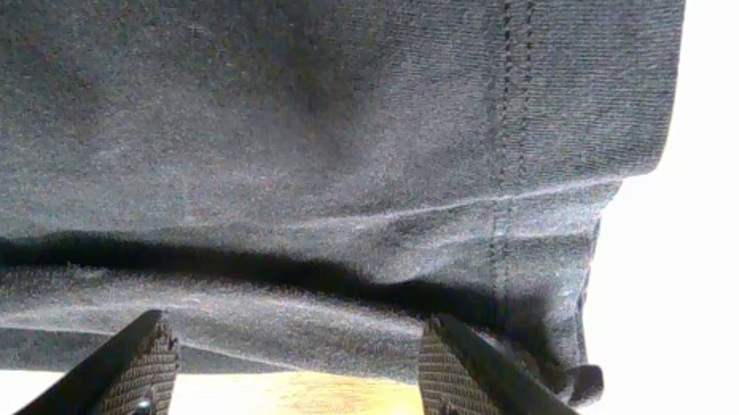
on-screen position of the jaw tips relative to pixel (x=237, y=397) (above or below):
above
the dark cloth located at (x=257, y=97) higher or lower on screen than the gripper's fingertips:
higher
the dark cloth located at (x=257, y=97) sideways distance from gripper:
8 mm left
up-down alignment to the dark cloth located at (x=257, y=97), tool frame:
37 mm up
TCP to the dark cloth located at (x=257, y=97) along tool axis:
30 mm
